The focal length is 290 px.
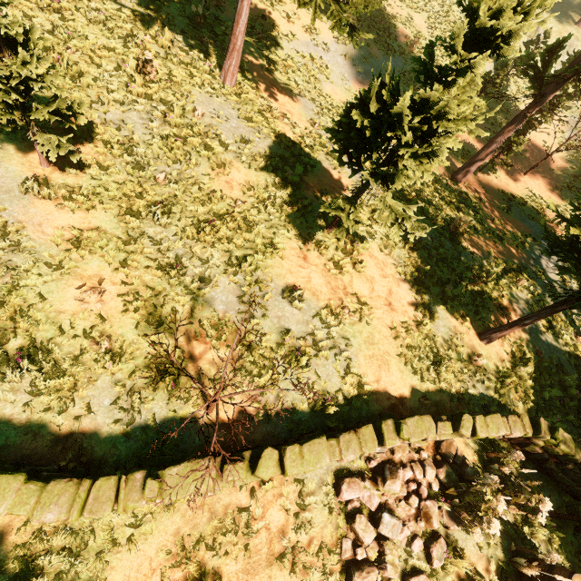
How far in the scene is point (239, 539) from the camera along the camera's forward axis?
498 cm

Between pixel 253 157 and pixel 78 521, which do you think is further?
pixel 253 157

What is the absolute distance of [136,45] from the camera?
975 centimetres

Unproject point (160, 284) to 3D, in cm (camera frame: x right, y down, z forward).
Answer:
(-299, -14, 666)

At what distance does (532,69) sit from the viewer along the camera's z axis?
45.4ft

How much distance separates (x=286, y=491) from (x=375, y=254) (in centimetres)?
712

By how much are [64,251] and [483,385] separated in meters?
11.4

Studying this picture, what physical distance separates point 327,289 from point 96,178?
259 inches

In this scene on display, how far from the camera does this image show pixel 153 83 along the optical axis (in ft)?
30.8

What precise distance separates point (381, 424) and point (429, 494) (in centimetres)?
227

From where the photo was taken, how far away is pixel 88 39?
919cm

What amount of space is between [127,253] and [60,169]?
2.81 m

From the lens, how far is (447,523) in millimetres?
6102

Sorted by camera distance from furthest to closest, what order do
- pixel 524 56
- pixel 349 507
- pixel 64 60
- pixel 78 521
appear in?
pixel 524 56, pixel 64 60, pixel 349 507, pixel 78 521

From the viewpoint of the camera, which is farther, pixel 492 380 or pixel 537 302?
pixel 537 302

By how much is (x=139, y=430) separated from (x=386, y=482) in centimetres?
488

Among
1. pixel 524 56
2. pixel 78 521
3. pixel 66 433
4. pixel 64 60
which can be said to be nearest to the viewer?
pixel 78 521

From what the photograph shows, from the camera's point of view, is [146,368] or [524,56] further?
[524,56]

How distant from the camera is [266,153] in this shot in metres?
10.0

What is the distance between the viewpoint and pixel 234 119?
1030 centimetres

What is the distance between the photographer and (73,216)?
6633 mm

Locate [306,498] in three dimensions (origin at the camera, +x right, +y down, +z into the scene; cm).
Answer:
(30, 399, 557)

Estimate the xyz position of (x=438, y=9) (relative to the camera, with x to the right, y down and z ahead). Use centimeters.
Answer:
(1281, -2439, 2522)
